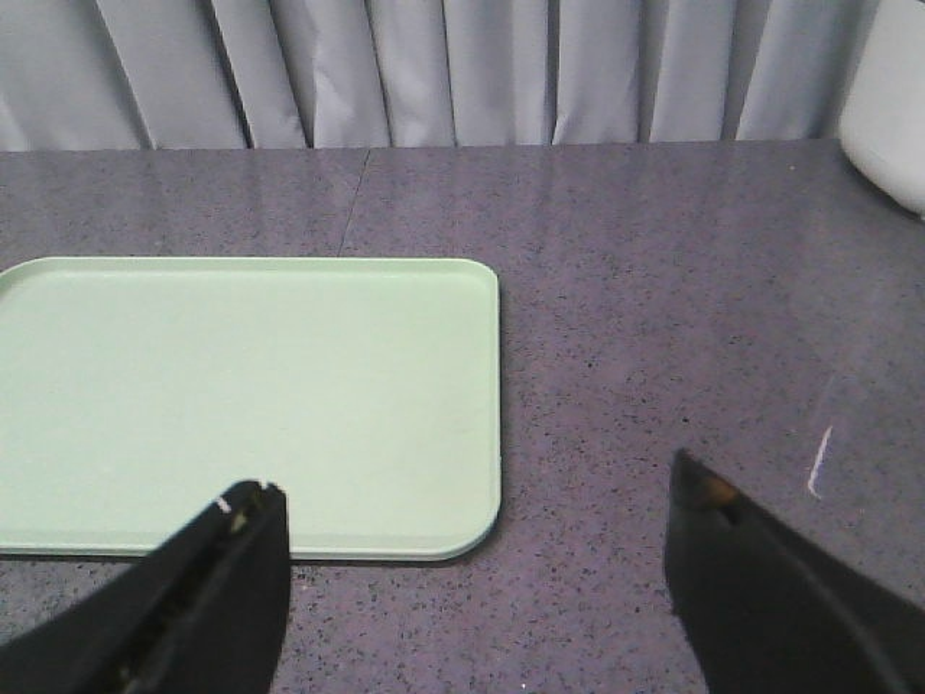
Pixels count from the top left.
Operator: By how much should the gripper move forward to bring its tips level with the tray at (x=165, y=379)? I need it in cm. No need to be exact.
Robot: 32 centimeters along the approach axis.
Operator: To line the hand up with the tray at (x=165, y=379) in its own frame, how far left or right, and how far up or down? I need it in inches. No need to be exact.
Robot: Move the gripper 8 inches to the left and 5 inches down.
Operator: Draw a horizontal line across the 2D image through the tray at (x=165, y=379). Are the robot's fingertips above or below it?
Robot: The robot's fingertips appear below the tray at (x=165, y=379) in the 2D image.
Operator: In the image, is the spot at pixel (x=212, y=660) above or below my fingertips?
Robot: In the image, the spot at pixel (x=212, y=660) is below the fingertips.
